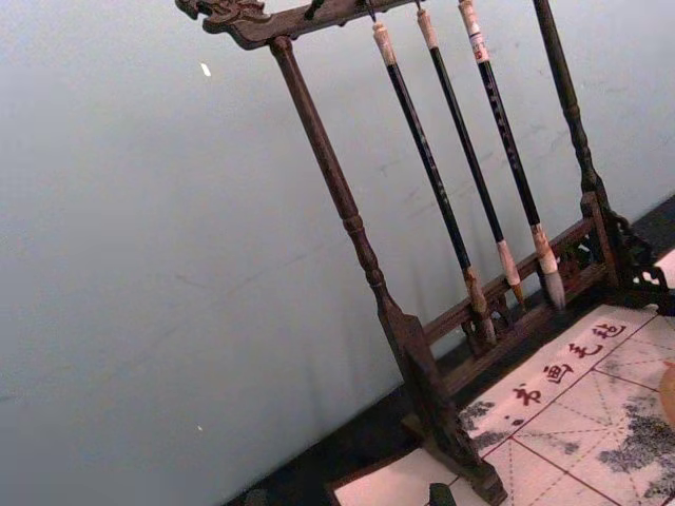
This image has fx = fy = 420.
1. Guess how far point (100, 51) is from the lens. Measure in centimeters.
30.6 cm
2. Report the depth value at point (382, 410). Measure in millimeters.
324 mm
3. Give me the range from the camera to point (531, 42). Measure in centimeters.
43.7 cm
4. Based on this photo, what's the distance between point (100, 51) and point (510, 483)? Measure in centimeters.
39.5 cm
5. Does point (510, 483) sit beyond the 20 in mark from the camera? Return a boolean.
False
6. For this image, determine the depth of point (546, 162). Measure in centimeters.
47.2 cm
